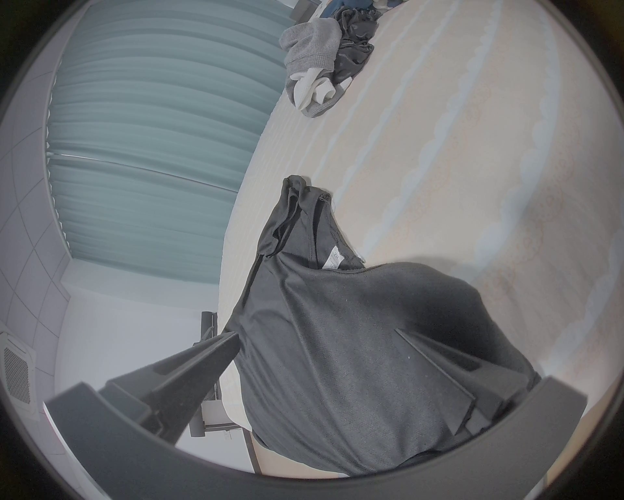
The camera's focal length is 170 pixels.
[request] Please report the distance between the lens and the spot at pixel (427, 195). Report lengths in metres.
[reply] 0.107 m.
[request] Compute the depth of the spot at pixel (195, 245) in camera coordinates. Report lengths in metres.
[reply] 1.852 m.
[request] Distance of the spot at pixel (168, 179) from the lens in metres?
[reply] 1.218 m.
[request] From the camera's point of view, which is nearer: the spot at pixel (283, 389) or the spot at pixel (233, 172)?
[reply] The spot at pixel (283, 389).
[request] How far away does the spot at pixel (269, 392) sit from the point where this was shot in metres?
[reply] 0.238 m.
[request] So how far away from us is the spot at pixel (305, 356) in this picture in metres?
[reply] 0.187 m.
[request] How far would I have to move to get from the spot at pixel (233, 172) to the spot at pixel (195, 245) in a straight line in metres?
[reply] 1.073 m.
